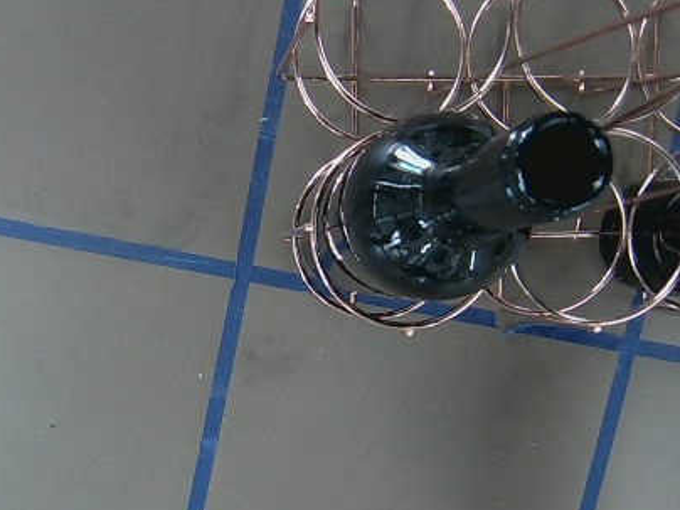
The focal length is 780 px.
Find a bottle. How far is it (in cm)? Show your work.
Position in the image: (445, 196)
Opposite edges: (476, 116), (476, 292)
Apparent span = 292 - 116 = 176 px
Physical span ≈ 6.4 cm
Distance from the camera = focal length · physical span / apparent span = 780 · 6.4 / 176 = 28.4 cm
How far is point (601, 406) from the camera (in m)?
0.47
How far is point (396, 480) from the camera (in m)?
0.47
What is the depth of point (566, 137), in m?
0.20
